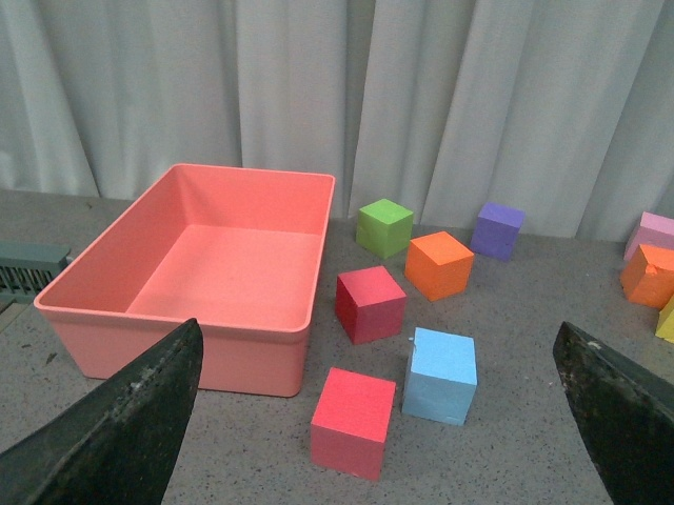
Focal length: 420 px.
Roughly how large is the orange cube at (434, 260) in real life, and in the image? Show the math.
True size ≈ 9.9 cm
Endpoints: (413, 239), (463, 289)
Size in the image = sqrt((463 - 413)^2 + (289 - 239)^2) = 71 px
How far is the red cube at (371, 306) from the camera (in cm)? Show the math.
True size ≈ 8.1 cm
Endpoints: (364, 270), (377, 338)
Size in the image = sqrt((377 - 364)^2 + (338 - 270)^2) = 69 px
Distance from the camera = focal length * true size / size in the image = 420 * 8.1 / 69 = 49.3 cm
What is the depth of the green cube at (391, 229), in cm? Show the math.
True size ≈ 8.5 cm
Endpoints: (357, 225), (411, 232)
Size in the image = sqrt((411 - 357)^2 + (232 - 225)^2) = 54 px
Distance from the camera = focal length * true size / size in the image = 420 * 8.5 / 54 = 66.1 cm
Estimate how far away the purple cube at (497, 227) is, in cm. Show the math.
True size ≈ 8.1 cm
Endpoints: (489, 256), (504, 207)
Size in the image = sqrt((504 - 489)^2 + (256 - 207)^2) = 51 px
Distance from the camera = focal length * true size / size in the image = 420 * 8.1 / 51 = 66.7 cm
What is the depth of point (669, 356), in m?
0.502
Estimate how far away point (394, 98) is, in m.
0.622
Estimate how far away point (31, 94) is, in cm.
66.9
